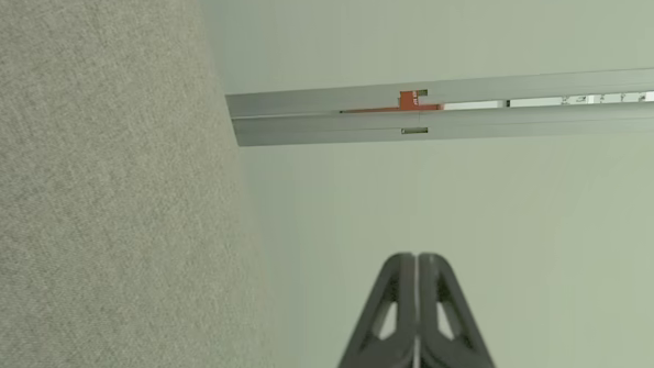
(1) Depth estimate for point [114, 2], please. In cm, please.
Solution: About 27.4 centimetres.
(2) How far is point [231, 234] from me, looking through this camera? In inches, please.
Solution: Its depth is about 15.2 inches.
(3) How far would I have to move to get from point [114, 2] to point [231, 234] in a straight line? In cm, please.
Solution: That's roughly 16.8 centimetres.
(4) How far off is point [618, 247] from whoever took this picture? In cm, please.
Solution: Somewhere near 73.0 centimetres.
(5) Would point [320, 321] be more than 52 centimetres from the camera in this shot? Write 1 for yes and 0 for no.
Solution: 1
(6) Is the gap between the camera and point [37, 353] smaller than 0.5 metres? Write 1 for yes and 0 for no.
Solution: 1
